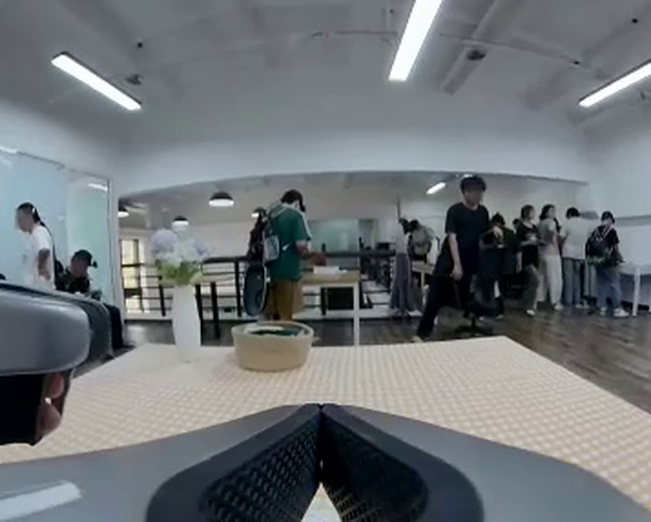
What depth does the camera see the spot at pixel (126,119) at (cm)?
about 365.1 cm

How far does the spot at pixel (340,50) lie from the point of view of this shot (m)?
about 3.039 m

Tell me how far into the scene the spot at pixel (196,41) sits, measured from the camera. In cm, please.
about 263.1 cm

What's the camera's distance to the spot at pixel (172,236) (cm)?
about 63.7 cm

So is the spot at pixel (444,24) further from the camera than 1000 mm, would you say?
yes

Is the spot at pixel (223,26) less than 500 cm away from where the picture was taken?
yes

